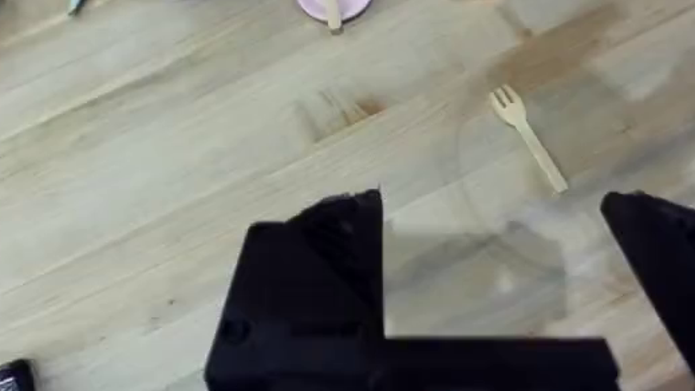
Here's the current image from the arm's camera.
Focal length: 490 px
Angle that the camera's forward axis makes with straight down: 9°
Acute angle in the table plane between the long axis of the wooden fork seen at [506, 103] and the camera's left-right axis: 66°
